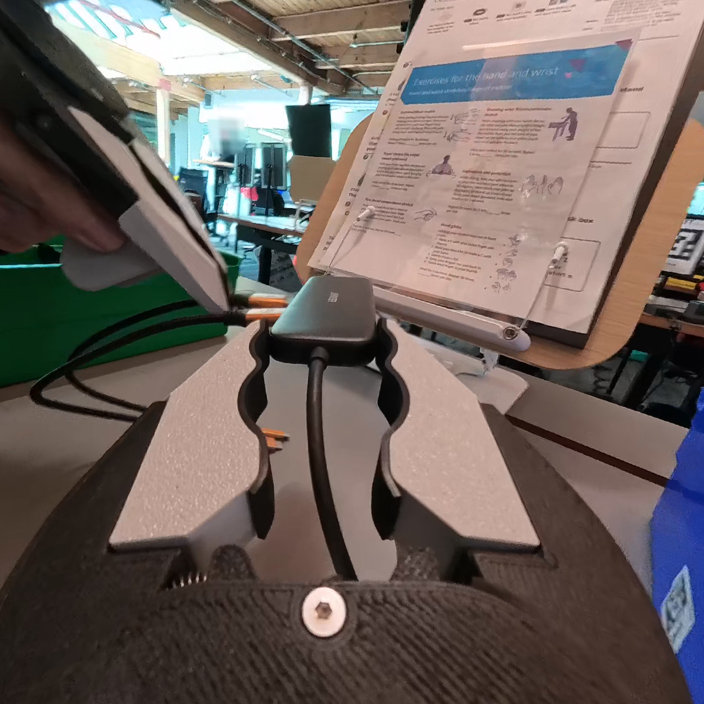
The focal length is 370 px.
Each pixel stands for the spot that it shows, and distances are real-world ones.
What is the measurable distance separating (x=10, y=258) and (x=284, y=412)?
1.234 ft

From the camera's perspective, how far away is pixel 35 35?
0.13m

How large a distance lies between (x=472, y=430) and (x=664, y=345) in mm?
1640

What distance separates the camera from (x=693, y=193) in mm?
310

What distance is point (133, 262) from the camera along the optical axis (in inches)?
6.51

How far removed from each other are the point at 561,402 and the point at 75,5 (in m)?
7.16

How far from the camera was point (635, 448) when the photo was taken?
39.4 cm

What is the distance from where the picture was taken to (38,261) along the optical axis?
42.1cm

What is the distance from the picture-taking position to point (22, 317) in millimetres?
269

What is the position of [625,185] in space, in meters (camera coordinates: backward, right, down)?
(-0.328, 0.226, -0.138)

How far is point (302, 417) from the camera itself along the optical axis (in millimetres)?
329

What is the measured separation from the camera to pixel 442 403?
93 millimetres

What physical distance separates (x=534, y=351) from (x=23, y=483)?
0.38 metres

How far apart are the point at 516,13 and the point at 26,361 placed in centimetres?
59.9

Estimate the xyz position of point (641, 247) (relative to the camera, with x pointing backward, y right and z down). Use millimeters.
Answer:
(-314, 228, -82)

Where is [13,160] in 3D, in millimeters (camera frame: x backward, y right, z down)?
(-138, -136, -76)

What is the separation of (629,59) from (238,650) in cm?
49.6

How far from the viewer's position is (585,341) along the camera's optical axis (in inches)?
12.05
